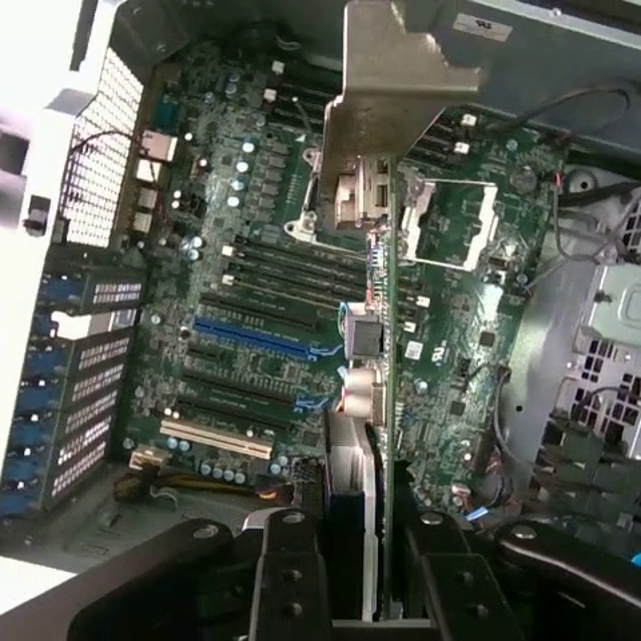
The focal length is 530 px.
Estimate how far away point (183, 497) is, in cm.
38.2
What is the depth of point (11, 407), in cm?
25.5
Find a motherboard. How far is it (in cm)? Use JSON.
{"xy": [259, 286], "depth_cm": 39.7}
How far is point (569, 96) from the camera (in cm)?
31.7
